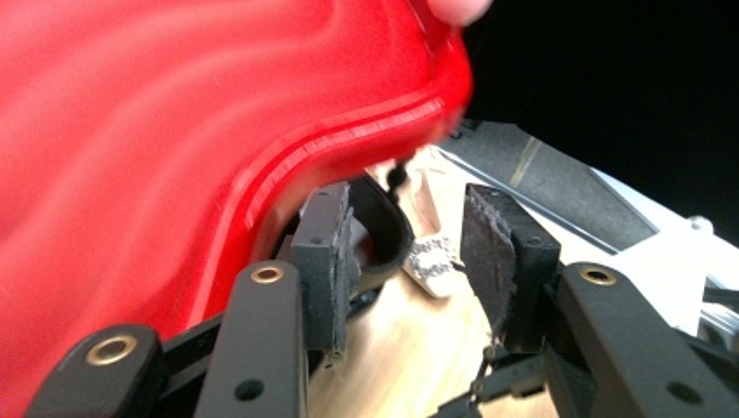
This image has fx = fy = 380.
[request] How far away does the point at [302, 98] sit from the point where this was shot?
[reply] Approx. 15.4 cm.
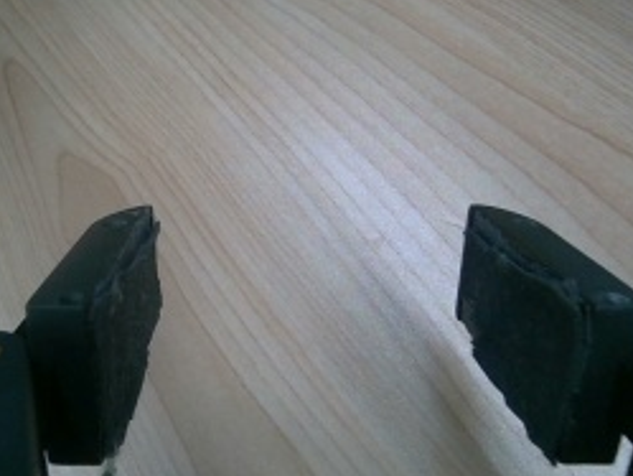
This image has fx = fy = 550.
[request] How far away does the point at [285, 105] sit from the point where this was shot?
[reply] Approx. 17.5 cm.
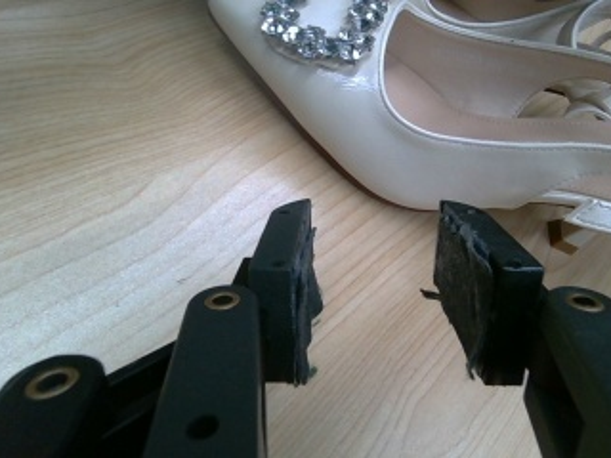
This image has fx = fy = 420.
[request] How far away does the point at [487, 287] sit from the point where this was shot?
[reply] Approx. 7.6 cm.
